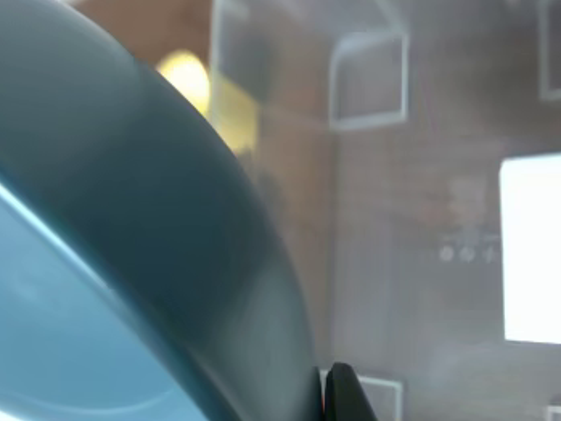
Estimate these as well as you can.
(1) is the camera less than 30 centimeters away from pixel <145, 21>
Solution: nope
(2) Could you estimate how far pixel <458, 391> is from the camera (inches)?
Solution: 13.9
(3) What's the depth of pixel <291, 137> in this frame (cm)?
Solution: 39.9
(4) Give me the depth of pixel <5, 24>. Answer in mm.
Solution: 69
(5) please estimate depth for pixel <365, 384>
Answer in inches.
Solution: 15.6
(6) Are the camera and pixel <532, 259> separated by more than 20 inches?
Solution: nope
